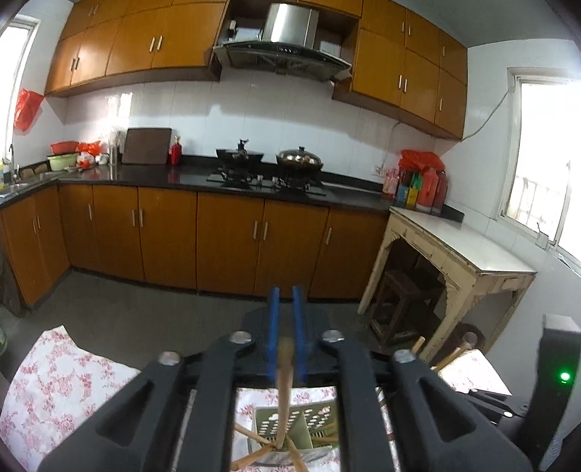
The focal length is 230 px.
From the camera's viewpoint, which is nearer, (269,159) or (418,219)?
(418,219)

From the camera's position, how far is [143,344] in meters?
0.965

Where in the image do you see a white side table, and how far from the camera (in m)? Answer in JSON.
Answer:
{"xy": [455, 246], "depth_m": 0.842}

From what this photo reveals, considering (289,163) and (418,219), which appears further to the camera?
(289,163)

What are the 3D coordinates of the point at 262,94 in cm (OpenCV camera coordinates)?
(-20.4, -106.9, 151.8)

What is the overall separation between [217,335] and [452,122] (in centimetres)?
232.2

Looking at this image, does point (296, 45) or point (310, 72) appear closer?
point (296, 45)

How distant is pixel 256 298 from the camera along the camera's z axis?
1554 mm

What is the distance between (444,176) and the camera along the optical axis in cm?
162.3

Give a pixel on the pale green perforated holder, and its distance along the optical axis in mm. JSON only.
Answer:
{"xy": [301, 423], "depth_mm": 229}

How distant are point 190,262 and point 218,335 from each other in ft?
1.598

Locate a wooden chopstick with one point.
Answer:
(285, 382)

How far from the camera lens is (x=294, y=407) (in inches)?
8.92

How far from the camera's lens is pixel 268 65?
129.4 cm

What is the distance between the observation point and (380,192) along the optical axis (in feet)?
6.367

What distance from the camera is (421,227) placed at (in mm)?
1049

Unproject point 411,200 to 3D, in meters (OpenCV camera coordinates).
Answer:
(1.027, -0.297, 1.759)

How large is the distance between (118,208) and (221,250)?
2.373ft

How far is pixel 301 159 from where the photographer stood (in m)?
1.395

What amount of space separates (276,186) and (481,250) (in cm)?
121.9
